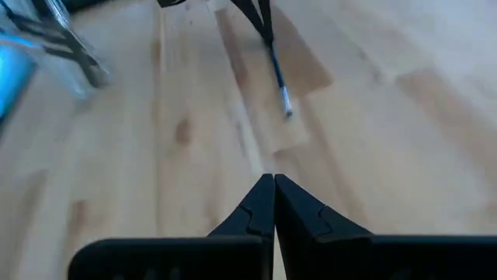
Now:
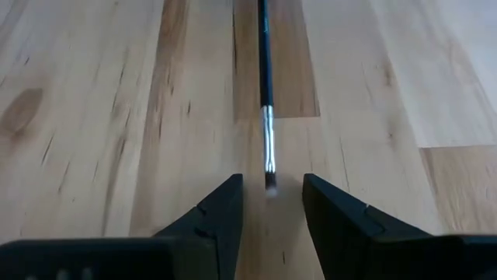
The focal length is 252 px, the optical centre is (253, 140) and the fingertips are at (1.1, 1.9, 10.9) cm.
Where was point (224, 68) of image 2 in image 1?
[270, 79]
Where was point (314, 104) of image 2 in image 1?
[326, 79]
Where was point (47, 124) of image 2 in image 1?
[196, 133]
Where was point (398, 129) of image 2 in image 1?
[378, 74]
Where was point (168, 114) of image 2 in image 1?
[256, 109]
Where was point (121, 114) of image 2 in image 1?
[232, 116]
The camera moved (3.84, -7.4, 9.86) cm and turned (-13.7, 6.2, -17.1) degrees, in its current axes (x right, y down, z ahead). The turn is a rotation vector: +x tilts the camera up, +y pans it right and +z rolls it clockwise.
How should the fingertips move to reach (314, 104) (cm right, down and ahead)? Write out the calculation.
In image 1: (326, 79)
Lens distortion: small
With the camera's turn undone = (326, 79) rotated by (13.7, -6.2, 17.1) degrees = (327, 36)
Disparity in y = 36 − 104 = -68 px
Pixels from centre = 36 − 140 = -104 px
Depth = (focal length × move down − pixels from centre × move ahead) / disparity = (252 × (-7.4) − (-104) × 9.86) / (-68) = (-1864.8 − (-1025.44)) / (-68) = -839.36 / (-68) = 12.3 cm
Right of the camera = (x − centre x) × depth / focal length = (314 − 253) × 12.3 / 252 = 3.0 cm
Down from the camera = (y − centre y) × depth / focal length = (104 − 140) × 12.3 / 252 = -1.8 cm
Offset = (right, down, depth) − fingertips = (3.0, -1.8, 12.3) − (1.1, 1.9, 10.9) = (1.9, -3.7, 1.4) cm
Between the fingers? no
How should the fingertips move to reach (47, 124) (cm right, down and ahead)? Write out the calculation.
In image 1: (196, 133)
Lens distortion: small
With the camera's turn undone = (196, 133) rotated by (13.7, -6.2, 17.1) degrees = (178, 48)
Disparity in x = 178 − 47 = 131 px
Pixels from centre = 178 − 253 = -75 px
Depth = (focal length × move right − pixels from centre × move ahead) / disparity = (252 × 3.84 − (-75) × 9.86) / 131 = (967.68 − (-739.5)) / 131 = 1707.18 / 131 = 13.0 cm
Right of the camera ≈ -10.8 cm
Down from the camera ≈ -0.8 cm
Offset = (right, down, depth) − fingertips = (-10.8, -0.8, 13.0) − (1.1, 1.9, 10.9) = (-11.9, -2.7, 2.1) cm
Between the fingers? no
